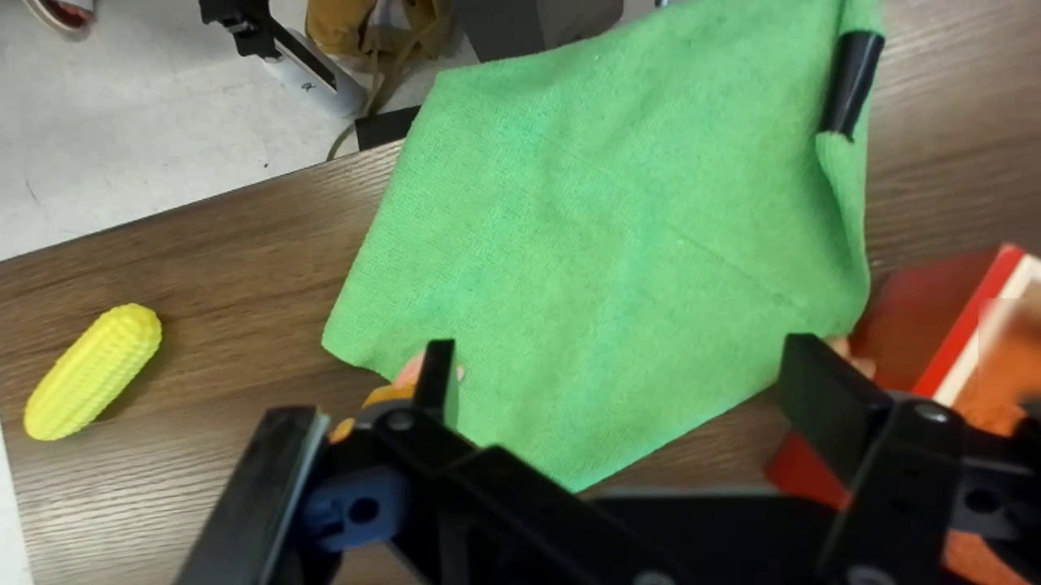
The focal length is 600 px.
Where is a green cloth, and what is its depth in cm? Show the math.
Pixel: (618, 227)
Endpoints: (362, 246), (864, 246)
Span in the image = 864 − 362 = 502 px
Actual span ≈ 23.9 cm
Distance from the camera = focal length × actual span ÷ span in the image = 600 × 23.9 ÷ 502 = 28.6 cm
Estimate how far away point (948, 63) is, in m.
0.279
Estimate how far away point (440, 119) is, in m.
0.305
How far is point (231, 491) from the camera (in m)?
0.094
